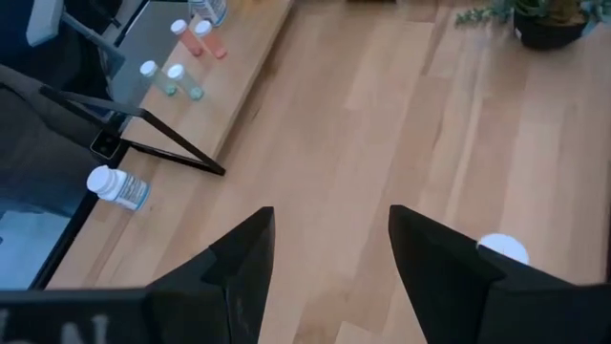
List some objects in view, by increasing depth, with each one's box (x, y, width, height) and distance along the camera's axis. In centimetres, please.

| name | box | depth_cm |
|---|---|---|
| black metal bracket | [39, 85, 186, 91] | 37.5 |
| white round lid | [87, 165, 25, 28] | 45.0 |
| white round lid | [168, 64, 17, 16] | 46.2 |
| white pill bottle | [87, 165, 63, 45] | 46.9 |
| white round lid | [139, 60, 19, 17] | 48.4 |
| small pink bottle | [195, 20, 32, 39] | 48.8 |
| white round lid | [195, 20, 17, 16] | 48.8 |
| small pink bottle | [171, 19, 33, 37] | 50.7 |
| white round lid | [171, 19, 16, 15] | 50.7 |

